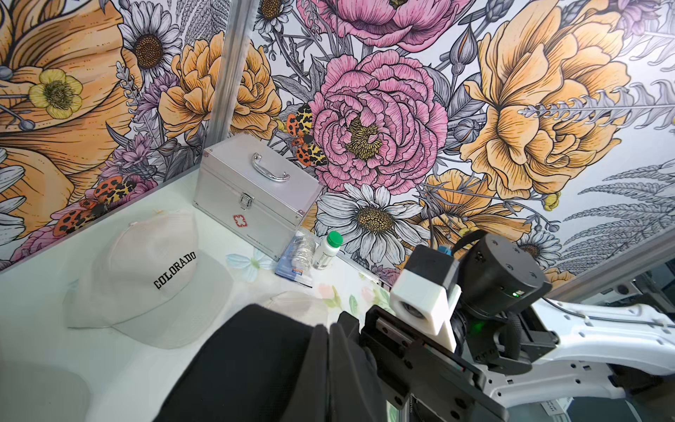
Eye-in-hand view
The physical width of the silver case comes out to 25.0 cm.
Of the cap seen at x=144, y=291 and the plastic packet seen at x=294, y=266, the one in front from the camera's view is the cap.
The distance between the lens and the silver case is 52.3 cm.
